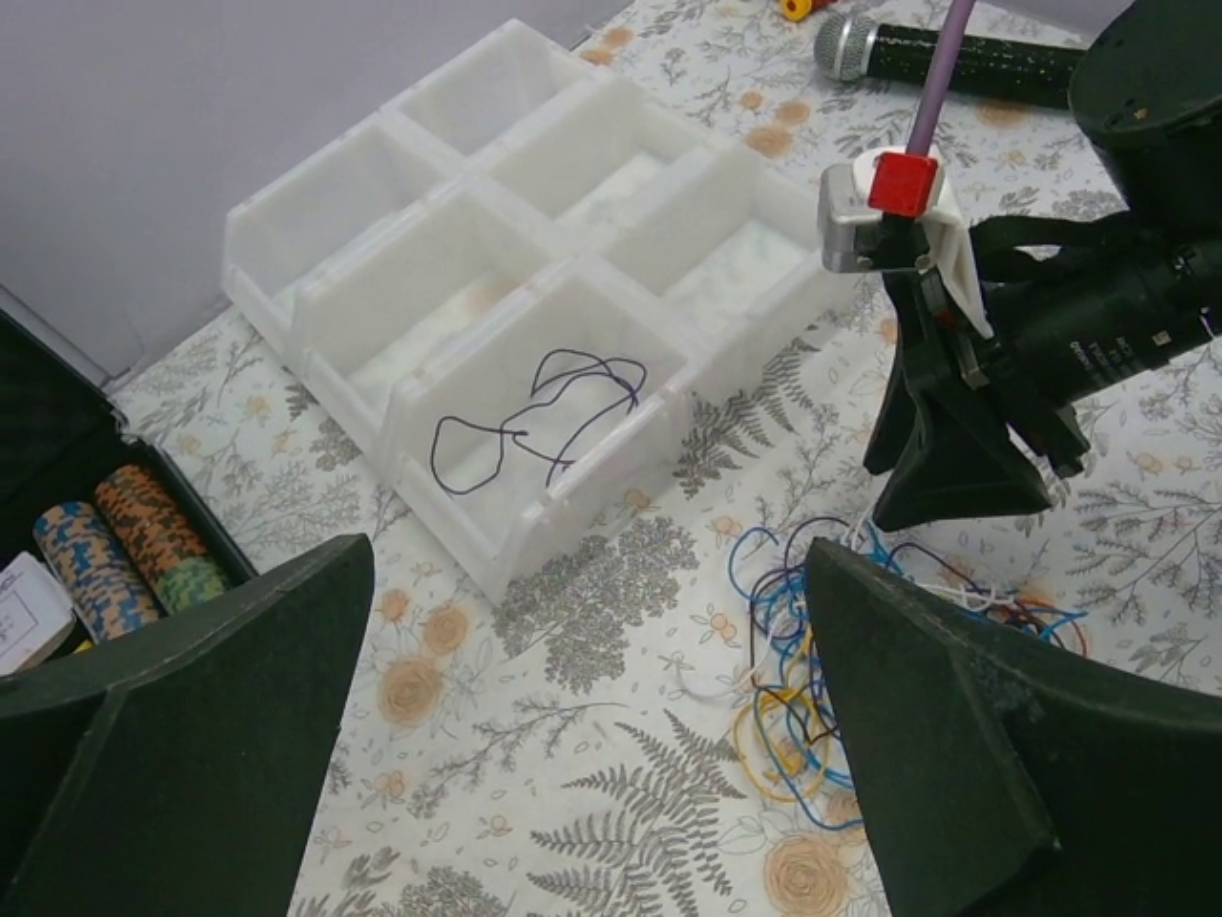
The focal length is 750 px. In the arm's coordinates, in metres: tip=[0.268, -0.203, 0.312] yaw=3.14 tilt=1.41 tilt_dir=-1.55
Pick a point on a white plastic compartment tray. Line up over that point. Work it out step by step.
White plastic compartment tray: at (524, 220)
Going straight down, the gripper lands at: (674, 773)
Offset right in the image ≈ -0.080 m
Offset up in the image ≈ 0.335 m
Image right, in the arm's axes = (cos(yaw), sin(yaw)) = (cos(3.14), sin(3.14)) = (-1.000, 0.002)
Image up, in the arm's axes = (-sin(yaw), cos(yaw)) = (-0.002, -1.000)
Move = offset right × image right + offset up × image up = -0.080 × (-1.000, 0.002) + 0.335 × (-0.002, -1.000) = (0.079, -0.335) m
Target = tip + move = (0.268, -0.203) + (0.079, -0.335) = (0.347, -0.538) m
Length of the move = √(0.079² + (-0.335)²) = 0.344 m
Lined up already (within 0.02 m)? 0.344 ≥ 0.02, so no
